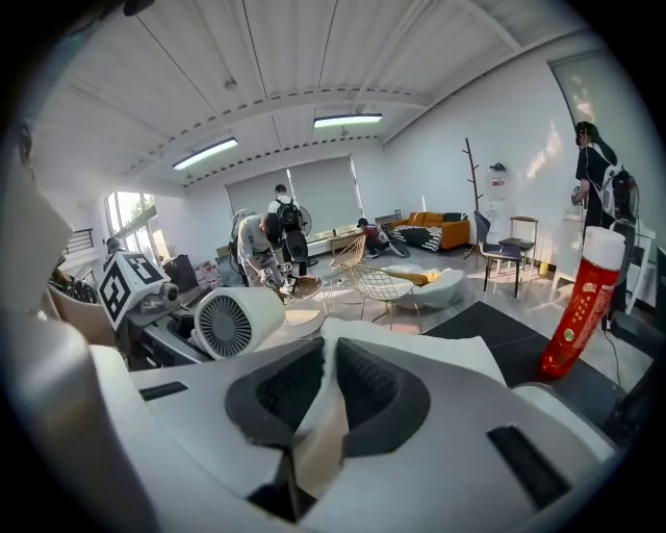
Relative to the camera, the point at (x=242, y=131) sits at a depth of 211 centimetres.
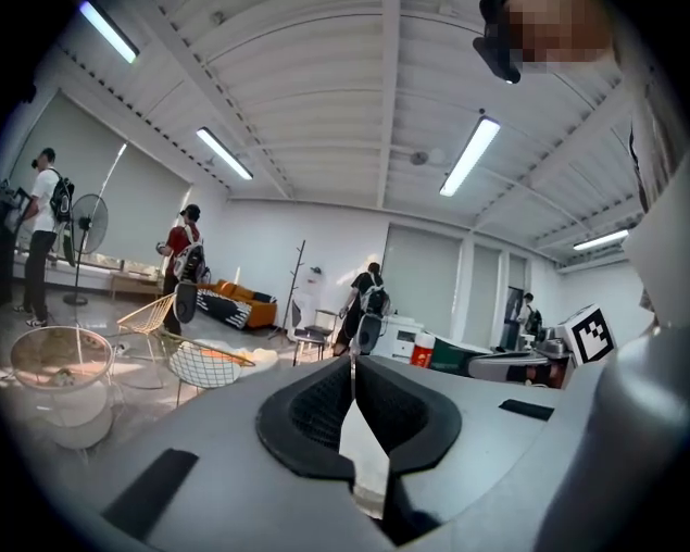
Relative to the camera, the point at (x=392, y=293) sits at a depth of 304 centimetres.
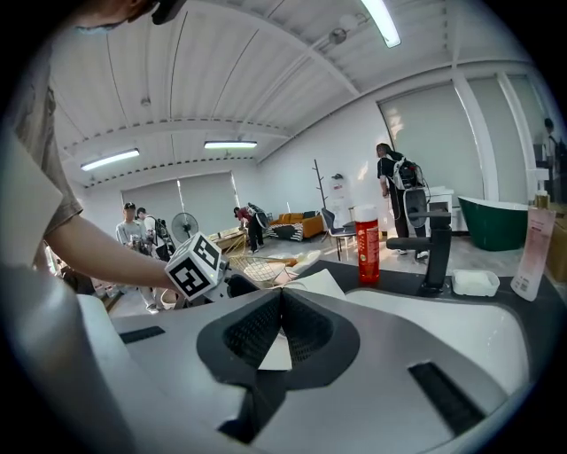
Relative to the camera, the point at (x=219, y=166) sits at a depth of 397 centimetres.
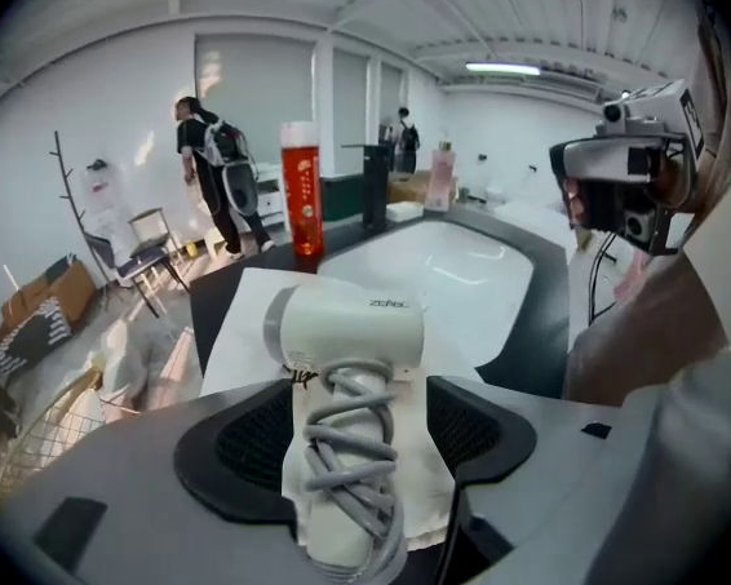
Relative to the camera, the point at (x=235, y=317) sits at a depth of 20 centimetres.
